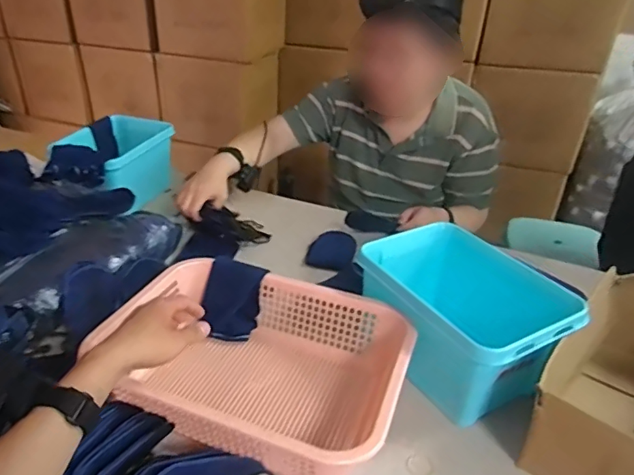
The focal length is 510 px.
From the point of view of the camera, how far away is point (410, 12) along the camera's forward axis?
1024 millimetres

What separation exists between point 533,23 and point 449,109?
1.351 metres

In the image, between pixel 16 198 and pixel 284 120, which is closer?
pixel 16 198

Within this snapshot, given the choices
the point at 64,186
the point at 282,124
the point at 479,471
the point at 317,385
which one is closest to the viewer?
the point at 479,471

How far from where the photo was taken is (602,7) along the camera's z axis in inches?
88.07

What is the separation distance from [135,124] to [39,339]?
0.761m

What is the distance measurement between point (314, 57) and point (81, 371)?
7.569 feet

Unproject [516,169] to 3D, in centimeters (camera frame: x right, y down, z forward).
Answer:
(94.0, -31.8, 260.5)

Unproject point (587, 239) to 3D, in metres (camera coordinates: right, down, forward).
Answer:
(0.827, 0.015, 1.690)

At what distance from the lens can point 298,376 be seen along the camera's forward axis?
74.0 centimetres

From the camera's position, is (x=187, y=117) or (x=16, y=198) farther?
(x=187, y=117)

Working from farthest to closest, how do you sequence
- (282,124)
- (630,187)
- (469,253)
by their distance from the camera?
(630,187), (282,124), (469,253)

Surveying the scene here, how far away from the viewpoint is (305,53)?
8.246 ft

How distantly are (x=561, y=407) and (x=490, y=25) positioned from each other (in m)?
2.180

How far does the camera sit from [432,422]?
2.344 ft

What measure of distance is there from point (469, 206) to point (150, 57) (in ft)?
6.096

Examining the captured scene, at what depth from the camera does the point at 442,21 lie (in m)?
1.159

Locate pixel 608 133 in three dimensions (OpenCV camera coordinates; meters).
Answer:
(1.338, -0.473, 2.581)

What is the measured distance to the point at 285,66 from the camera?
99.71 inches

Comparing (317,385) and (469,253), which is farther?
(469,253)

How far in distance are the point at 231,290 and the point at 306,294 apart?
12.0 cm

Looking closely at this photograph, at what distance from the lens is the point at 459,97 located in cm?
131.2

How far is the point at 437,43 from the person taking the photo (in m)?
1.090
